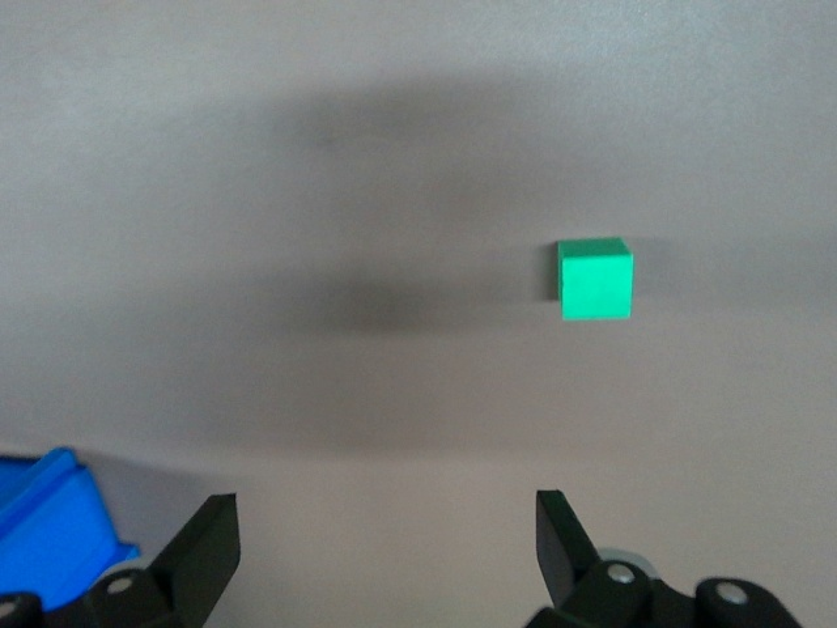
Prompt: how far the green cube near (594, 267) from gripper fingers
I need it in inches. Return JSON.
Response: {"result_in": 6.5}

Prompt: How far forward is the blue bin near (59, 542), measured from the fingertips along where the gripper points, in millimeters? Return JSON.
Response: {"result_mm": 239}

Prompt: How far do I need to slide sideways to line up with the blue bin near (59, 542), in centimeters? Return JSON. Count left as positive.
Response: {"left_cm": 28.8}

